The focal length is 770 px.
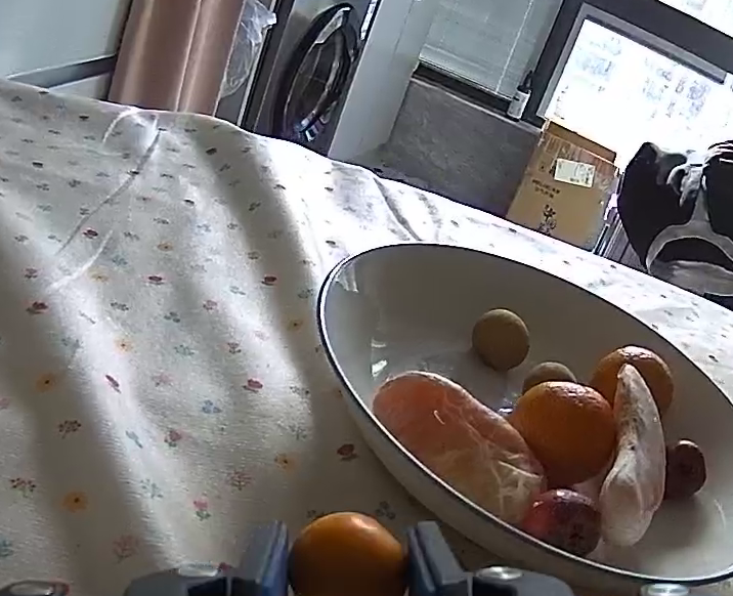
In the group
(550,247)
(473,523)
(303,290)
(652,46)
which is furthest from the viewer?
(652,46)

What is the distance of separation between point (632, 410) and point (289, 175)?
273 millimetres

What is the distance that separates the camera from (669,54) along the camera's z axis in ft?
8.501

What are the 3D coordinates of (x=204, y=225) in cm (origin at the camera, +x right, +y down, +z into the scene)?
(-8.3, -3.8, 38.6)

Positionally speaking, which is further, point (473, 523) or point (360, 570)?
point (473, 523)

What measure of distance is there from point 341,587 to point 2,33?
969 mm

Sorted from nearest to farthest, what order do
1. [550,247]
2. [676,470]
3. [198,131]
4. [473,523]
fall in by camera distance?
[473,523]
[676,470]
[198,131]
[550,247]

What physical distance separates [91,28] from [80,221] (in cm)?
84.2

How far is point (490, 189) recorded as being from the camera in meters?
2.834

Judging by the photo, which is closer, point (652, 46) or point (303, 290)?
point (303, 290)

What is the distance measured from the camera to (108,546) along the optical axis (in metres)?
0.195

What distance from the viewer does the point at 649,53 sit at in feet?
8.608

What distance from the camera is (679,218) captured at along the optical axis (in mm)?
1219

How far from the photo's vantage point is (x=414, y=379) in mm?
282

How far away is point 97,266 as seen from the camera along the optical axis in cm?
32.2

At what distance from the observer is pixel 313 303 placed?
1.140 ft

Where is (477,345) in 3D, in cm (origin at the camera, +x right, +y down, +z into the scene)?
(5.1, 2.2, 34.8)

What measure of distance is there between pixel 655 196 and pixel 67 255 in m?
1.122

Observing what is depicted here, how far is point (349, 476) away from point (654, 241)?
43.80 inches

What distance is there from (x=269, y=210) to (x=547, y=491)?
231mm

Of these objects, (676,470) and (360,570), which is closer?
(360,570)

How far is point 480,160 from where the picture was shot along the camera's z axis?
282.4 cm

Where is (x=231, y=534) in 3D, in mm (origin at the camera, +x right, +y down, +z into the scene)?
(-41, 72, 222)
